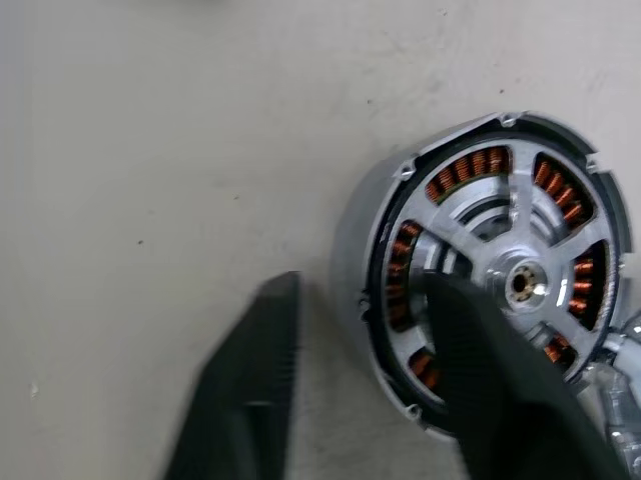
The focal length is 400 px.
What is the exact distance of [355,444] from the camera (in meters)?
0.107

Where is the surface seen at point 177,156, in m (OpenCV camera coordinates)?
(-0.035, -0.021, 0.100)

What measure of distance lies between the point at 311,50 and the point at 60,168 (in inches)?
2.82

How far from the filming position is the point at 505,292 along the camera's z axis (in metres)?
0.098

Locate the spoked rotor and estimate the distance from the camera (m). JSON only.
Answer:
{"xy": [506, 270], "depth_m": 0.098}

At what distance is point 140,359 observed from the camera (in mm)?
99

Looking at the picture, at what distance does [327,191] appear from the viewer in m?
0.112

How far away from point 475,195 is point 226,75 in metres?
0.072

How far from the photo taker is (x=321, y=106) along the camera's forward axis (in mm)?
111

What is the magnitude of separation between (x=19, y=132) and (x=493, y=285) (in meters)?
0.119

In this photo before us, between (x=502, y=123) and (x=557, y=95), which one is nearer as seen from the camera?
(x=502, y=123)

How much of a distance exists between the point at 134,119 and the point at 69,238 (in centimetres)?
3.3

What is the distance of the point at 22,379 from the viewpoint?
9.3cm

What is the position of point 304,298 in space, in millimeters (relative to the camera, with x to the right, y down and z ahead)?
(-3, 16, 110)

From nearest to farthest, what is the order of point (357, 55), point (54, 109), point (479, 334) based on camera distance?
point (479, 334), point (54, 109), point (357, 55)

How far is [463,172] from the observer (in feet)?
0.338

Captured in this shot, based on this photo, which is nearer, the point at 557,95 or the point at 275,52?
the point at 275,52

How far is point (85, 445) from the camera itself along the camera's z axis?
3.81 inches
